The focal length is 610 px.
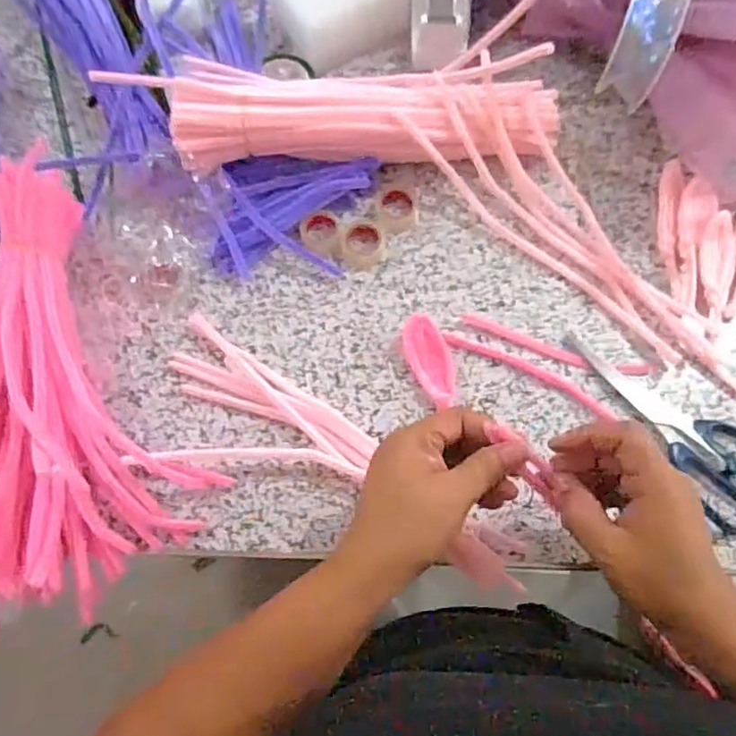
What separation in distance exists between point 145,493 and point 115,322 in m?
0.139

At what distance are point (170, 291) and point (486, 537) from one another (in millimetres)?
310

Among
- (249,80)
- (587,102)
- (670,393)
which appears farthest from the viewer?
(587,102)

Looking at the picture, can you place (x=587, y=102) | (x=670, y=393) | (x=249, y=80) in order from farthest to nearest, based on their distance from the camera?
(x=587, y=102) → (x=249, y=80) → (x=670, y=393)

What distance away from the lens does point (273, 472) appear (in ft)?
1.452

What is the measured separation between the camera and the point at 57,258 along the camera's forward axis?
474 millimetres

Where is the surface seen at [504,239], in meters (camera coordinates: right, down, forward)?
(0.112, -0.103, 0.508)

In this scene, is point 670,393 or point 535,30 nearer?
point 670,393

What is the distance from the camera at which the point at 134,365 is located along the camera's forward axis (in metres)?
0.478

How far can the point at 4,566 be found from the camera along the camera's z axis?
372mm

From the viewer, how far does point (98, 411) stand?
0.448m

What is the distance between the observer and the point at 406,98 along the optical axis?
1.624 ft

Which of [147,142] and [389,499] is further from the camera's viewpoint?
[147,142]

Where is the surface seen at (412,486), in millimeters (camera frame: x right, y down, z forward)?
(25, 67, 337)

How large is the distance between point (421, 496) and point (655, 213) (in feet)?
1.086

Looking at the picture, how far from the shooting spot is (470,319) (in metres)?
0.483

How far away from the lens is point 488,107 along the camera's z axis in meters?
0.501

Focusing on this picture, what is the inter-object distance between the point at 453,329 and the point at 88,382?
276 millimetres

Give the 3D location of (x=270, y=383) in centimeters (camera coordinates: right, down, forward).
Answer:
(-7.3, 1.3, 46.6)

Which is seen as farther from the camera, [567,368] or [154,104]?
[154,104]

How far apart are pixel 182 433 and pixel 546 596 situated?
318 mm

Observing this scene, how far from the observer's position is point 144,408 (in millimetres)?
465

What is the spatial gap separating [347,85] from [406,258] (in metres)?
0.137
